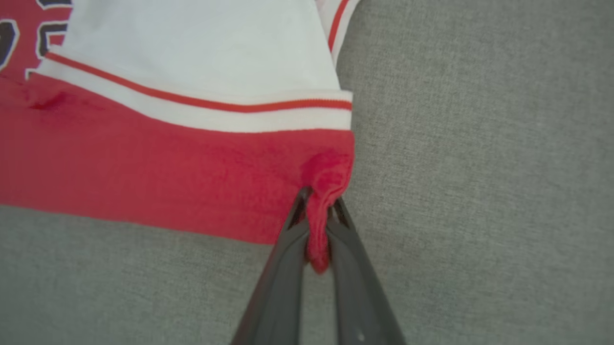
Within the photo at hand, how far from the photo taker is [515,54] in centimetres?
12.1

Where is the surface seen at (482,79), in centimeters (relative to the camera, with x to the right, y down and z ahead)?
(9.0, -4.8, 12.0)

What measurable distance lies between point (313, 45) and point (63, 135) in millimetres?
136

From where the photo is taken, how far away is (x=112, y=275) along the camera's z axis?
12.5 centimetres

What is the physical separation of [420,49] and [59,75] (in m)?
0.19

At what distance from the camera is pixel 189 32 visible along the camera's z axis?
0.388 ft

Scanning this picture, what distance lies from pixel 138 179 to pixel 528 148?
7.74 inches

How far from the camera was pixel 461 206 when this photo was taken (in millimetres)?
116

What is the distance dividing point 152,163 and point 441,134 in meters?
0.14

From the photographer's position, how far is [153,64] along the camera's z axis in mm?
119

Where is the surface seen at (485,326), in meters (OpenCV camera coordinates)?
(0.087, 0.076, 0.113)

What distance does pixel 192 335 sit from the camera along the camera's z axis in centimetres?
12.2

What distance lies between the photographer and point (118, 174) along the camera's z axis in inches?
4.66

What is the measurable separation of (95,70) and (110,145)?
0.04 metres

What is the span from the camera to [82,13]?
12.3cm

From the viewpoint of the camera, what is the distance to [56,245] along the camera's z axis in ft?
0.42

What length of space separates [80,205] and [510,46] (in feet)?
0.79

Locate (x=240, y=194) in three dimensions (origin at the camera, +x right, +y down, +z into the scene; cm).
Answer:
(-3.2, 1.1, 11.5)
